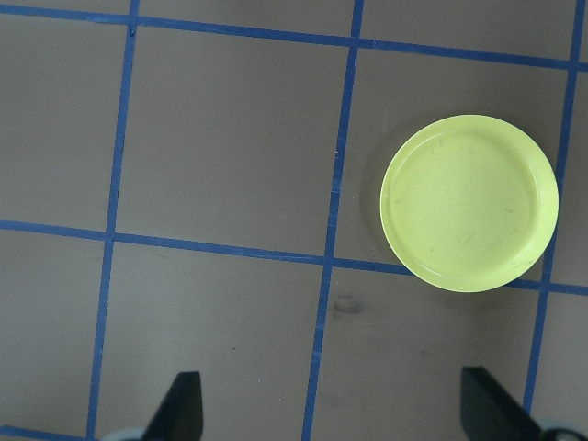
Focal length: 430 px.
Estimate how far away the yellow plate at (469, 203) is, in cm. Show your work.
Actual span ~ 18.6 cm
Edges: (379, 203), (558, 203)
Apparent span = 558 - 379 = 179 px
Depth = focal length * actual span / apparent span = 430 * 18.6 / 179 = 44.7 cm
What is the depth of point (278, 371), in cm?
47.4
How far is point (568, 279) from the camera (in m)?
0.460
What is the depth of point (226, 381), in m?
0.476
